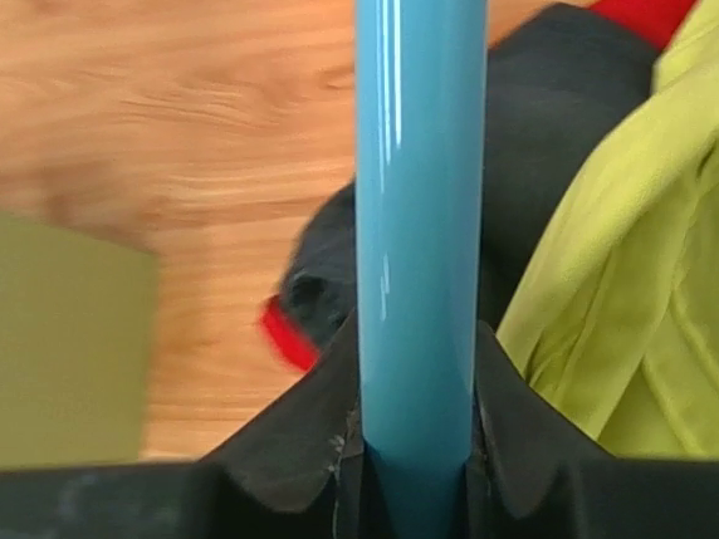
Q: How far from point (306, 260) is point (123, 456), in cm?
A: 38.0 cm
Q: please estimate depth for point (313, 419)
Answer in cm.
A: 9.5 cm
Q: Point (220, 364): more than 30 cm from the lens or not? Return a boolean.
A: true
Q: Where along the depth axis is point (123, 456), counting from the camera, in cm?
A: 58.7 cm
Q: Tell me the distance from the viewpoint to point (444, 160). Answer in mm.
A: 81 mm
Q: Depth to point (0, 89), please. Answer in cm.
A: 70.6 cm
